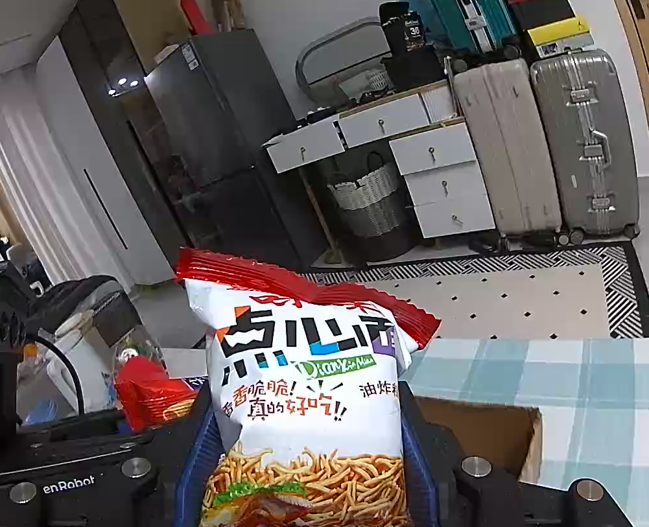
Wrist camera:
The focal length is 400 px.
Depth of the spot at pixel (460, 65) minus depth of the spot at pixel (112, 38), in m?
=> -0.82m.
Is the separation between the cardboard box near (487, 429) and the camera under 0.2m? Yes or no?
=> No.
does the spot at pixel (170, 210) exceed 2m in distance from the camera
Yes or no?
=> Yes.
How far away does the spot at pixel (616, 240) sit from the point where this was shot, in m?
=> 1.51m.
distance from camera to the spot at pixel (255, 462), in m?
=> 0.09m.
